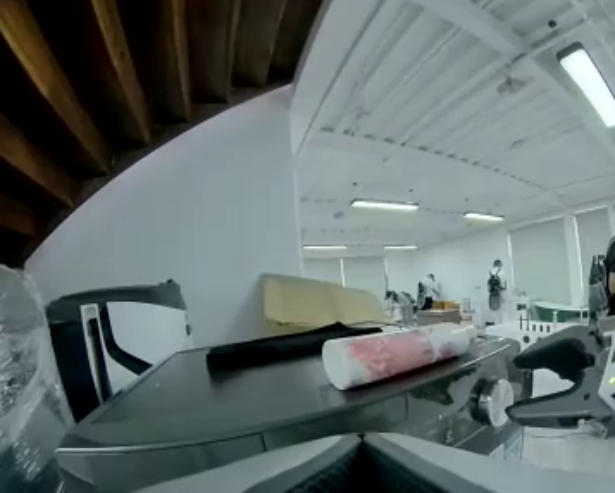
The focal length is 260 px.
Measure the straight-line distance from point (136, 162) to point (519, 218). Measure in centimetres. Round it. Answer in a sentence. The 3D distance between point (136, 162) and point (519, 218) comes to 647 centimeters.
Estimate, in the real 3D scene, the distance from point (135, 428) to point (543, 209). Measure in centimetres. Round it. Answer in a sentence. Point (135, 428) and point (543, 209) are 663 centimeters apart.
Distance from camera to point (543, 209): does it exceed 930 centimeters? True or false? false
